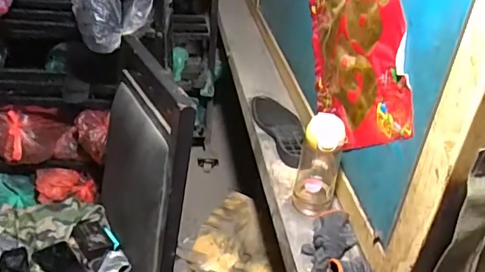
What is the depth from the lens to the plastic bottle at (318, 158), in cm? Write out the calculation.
Edge pixels: (329, 113), (308, 216)
Real size across the line of sight ≈ 18.7 cm
Apparent size = sqrt((329 - 308)^2 + (216 - 113)^2) = 105 px
Focal length ≈ 460 px
Distance = focal length * real size / apparent size = 460 * 18.7 / 105 = 81.9 cm
